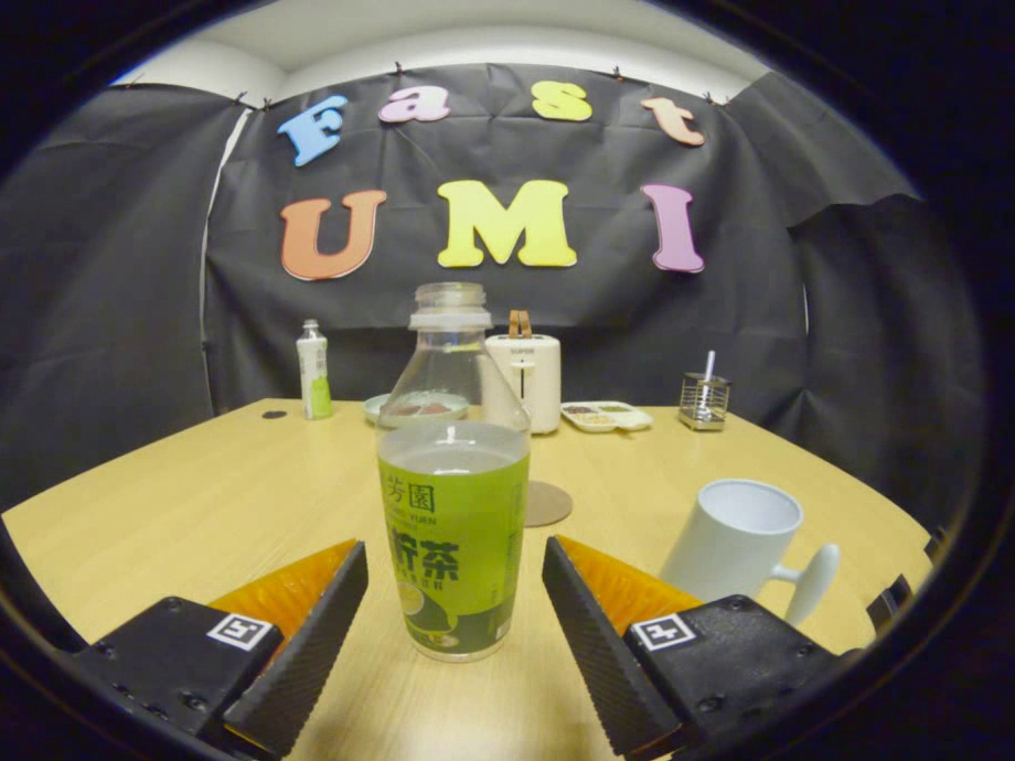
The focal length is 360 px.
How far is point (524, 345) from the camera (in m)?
0.534
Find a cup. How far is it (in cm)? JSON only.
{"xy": [728, 558], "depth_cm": 12.9}
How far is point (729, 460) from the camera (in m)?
0.400
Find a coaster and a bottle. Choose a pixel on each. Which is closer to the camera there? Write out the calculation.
Coaster: pixel (546, 503), depth: about 33.1 cm
Bottle: pixel (453, 420), depth: about 12.5 cm
Compare the depths: 12.5 < 33.1
Closer: bottle
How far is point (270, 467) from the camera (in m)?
0.414
